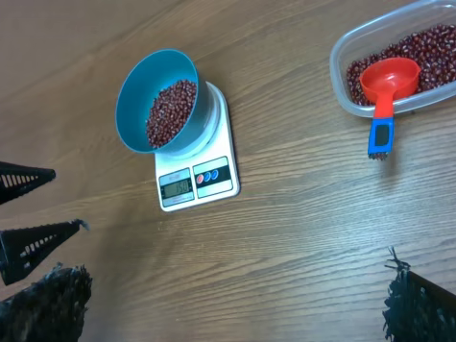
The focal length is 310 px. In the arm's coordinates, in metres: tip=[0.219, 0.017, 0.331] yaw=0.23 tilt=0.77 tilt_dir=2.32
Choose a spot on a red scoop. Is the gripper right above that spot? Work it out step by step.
Red scoop: at (389, 78)
Going straight down, the gripper lands at: (361, 252)
Offset right in the image ≈ 0.053 m
Offset up in the image ≈ 0.216 m
Image right, in the arm's axes = (cos(yaw), sin(yaw)) = (cos(0.23), sin(0.23)) = (0.974, 0.228)
Image up, in the arm's axes = (-sin(yaw), cos(yaw)) = (-0.228, 0.974)
Move = offset right * image right + offset up * image up = 0.053 * (0.974, 0.228) + 0.216 * (-0.228, 0.974) = (0.002, 0.222) m
Target = tip + move = (0.219, 0.017) + (0.002, 0.222) = (0.221, 0.239) m
Length of the move = sqrt(0.002^2 + 0.222^2) = 0.222 m
Lined up (within 0.02 m)? 0.222 >= 0.02, so no
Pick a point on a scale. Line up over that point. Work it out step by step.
Scale: at (197, 174)
Going straight down, the gripper lands at: (361, 252)
Offset right in the image ≈ -0.245 m
Offset up in the image ≈ 0.122 m
Image right, in the arm's axes = (cos(yaw), sin(yaw)) = (cos(0.23), sin(0.23)) = (0.974, 0.228)
Image up, in the arm's axes = (-sin(yaw), cos(yaw)) = (-0.228, 0.974)
Move = offset right * image right + offset up * image up = -0.245 * (0.974, 0.228) + 0.122 * (-0.228, 0.974) = (-0.266, 0.063) m
Target = tip + move = (0.219, 0.017) + (-0.266, 0.063) = (-0.047, 0.080) m
Length of the move = sqrt((-0.266)^2 + 0.063^2) = 0.273 m
Already lined up (within 0.02 m)? 0.273 >= 0.02, so no
